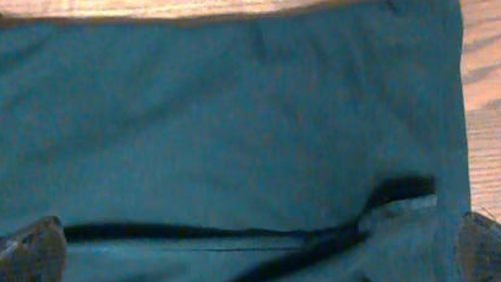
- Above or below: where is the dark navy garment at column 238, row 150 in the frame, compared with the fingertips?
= above
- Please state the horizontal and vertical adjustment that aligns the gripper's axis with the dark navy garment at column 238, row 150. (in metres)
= 0.016 left; 0.090 down
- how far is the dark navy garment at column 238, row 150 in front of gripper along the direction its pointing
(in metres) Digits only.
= 0.191
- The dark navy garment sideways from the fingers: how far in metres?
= 0.016 left
